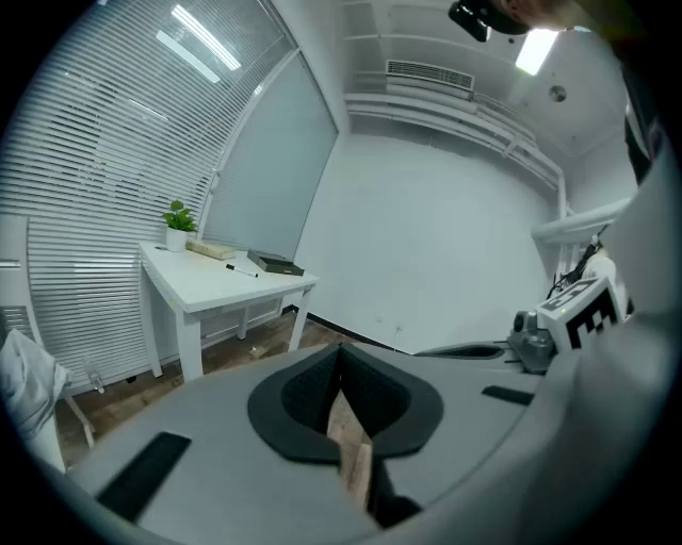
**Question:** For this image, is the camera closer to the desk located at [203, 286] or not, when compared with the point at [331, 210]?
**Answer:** yes

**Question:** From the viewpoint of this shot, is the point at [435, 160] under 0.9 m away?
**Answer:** no

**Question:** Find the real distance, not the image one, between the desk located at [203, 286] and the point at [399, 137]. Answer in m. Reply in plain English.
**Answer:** About 2.44 m, straight-line.

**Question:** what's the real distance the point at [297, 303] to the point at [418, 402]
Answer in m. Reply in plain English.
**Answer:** Looks like 2.11 m.

